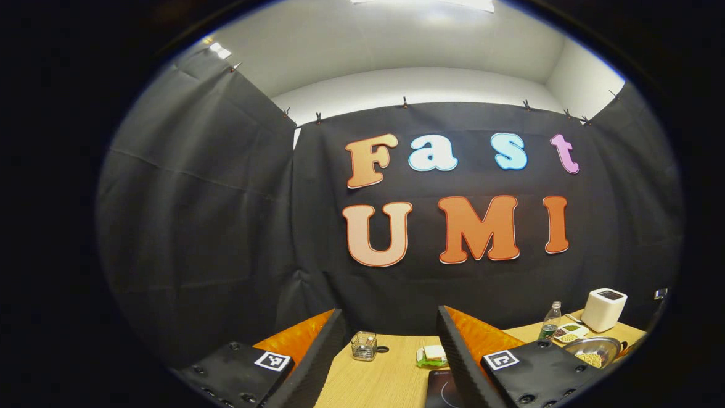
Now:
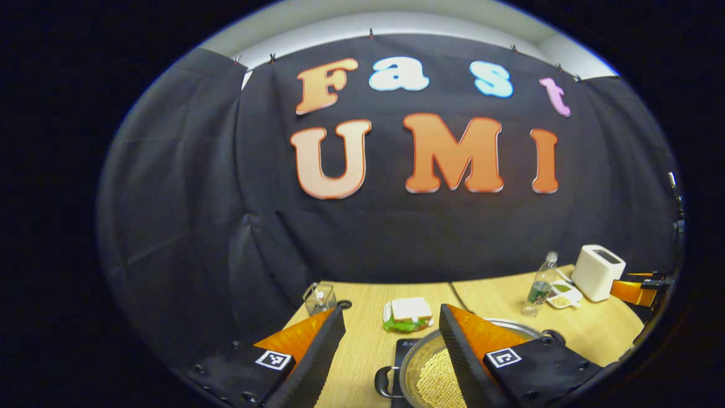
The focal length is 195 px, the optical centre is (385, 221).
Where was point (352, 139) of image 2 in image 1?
[397, 218]
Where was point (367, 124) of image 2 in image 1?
[409, 206]
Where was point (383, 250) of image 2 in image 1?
[417, 311]
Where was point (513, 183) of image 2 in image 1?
[528, 249]
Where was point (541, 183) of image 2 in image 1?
[553, 245]
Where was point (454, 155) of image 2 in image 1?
[478, 232]
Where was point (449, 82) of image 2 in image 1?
[473, 160]
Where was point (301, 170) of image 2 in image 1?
[351, 241]
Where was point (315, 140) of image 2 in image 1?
[365, 216]
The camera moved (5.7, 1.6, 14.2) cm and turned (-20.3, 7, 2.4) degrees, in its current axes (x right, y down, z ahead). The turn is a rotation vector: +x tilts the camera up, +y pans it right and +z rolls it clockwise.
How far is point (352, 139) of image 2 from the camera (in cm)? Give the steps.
Same point in image 1: (397, 218)
Lens distortion: too large to triangulate
Depth by eye ≈ 62.2 cm
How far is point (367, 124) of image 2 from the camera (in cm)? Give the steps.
Same point in image 1: (409, 206)
Lens distortion: too large to triangulate
Depth by eye ≈ 60.0 cm
